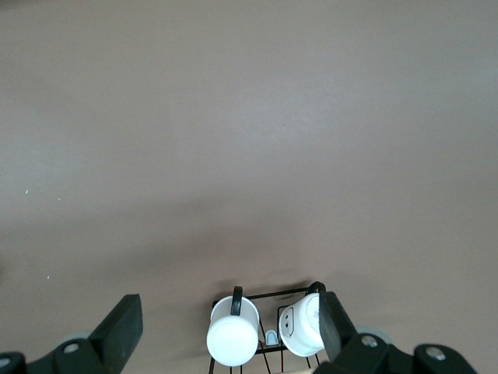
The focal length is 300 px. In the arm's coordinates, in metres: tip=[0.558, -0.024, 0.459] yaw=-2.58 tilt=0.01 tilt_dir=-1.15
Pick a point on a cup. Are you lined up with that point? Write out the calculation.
Cup: at (232, 333)
Where the gripper would land: (243, 194)
Gap right in the picture: about -0.019 m
Gap up in the picture: about -0.212 m
Picture right, in the arm's axes = (cos(yaw), sin(yaw)) = (cos(-2.58), sin(-2.58)) = (-0.846, -0.533)
Picture up, in the arm's axes = (-sin(yaw), cos(yaw)) = (0.533, -0.846)
Move = gap right * picture right + gap up * picture up = -0.019 * (-0.846, -0.533) + (-0.212) * (0.533, -0.846) = (-0.097, 0.189) m
Target = tip + move = (0.558, -0.024) + (-0.097, 0.189) = (0.461, 0.165) m
Length of the move = sqrt((-0.097)^2 + 0.189^2) = 0.212 m
Lined up (within 0.02 m)? 0.212 >= 0.02, so no
